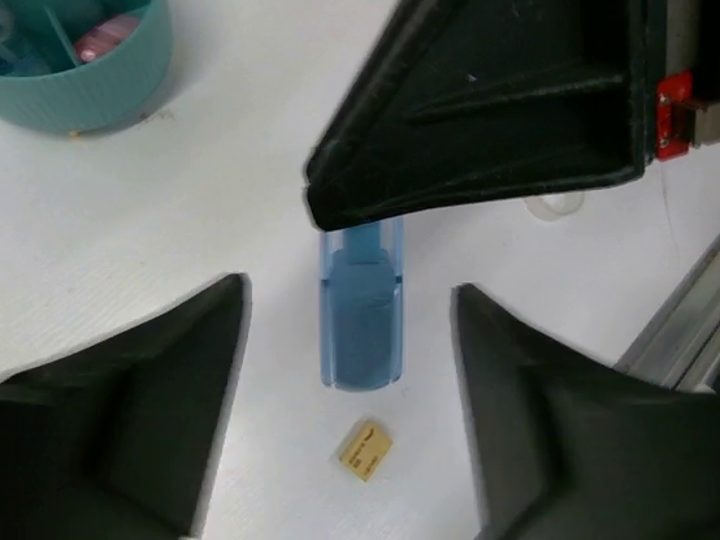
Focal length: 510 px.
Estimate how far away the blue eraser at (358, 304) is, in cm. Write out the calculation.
True size ≈ 2.4 cm
Edges: (321, 304), (402, 304)
Apparent size = 402 - 321 = 81 px
Depth = focal length * true size / apparent size = 510 * 2.4 / 81 = 15.1 cm
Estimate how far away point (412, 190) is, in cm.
12.9
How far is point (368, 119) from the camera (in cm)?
12.0
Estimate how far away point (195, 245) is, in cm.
36.2
